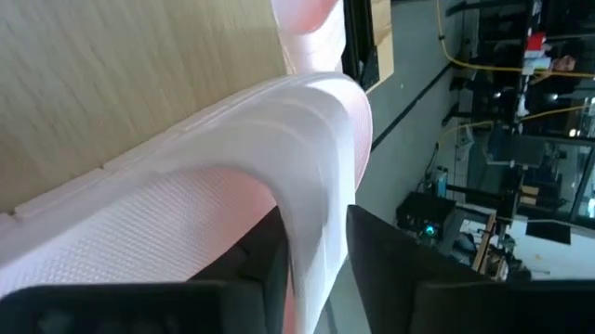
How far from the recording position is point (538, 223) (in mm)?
3116

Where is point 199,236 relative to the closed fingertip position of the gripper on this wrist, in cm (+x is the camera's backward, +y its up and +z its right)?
(-0.5, -0.8, -4.6)

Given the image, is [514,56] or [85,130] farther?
[514,56]

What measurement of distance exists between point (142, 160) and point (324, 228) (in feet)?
0.222

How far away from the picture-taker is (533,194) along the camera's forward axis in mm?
3238

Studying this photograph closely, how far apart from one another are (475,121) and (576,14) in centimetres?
137.0

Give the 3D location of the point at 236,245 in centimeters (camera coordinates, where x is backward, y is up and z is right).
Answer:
(-7.5, -2.0, -1.4)

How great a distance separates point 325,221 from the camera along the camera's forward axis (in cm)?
11.1

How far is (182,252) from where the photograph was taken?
4.38 inches

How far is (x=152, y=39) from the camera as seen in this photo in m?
0.108

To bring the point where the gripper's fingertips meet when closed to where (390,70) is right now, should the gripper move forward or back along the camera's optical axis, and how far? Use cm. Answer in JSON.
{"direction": "forward", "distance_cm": 48.6}

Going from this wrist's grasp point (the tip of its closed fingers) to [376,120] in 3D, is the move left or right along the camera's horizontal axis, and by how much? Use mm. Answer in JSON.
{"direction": "right", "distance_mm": 644}

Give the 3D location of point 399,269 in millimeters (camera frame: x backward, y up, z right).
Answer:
(-66, -23, 23)

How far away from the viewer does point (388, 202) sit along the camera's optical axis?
9.456 feet

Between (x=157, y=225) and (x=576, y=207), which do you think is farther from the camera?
(x=576, y=207)

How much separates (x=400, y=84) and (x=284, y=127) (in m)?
2.838

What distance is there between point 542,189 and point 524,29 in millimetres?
1721

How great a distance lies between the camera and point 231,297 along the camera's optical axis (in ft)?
0.132

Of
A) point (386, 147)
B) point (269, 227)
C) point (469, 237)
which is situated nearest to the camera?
point (269, 227)

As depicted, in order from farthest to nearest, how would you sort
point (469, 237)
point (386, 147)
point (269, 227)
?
point (469, 237)
point (386, 147)
point (269, 227)

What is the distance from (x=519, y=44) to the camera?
129.57 inches

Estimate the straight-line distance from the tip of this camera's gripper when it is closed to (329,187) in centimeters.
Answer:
1.1

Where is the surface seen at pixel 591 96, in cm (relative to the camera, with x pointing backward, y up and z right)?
(-311.0, 72.1, 306.8)

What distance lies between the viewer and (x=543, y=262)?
315.2cm

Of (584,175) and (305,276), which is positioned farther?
(584,175)

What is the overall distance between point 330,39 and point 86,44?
0.280 metres

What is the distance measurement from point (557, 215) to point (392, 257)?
4.188 meters
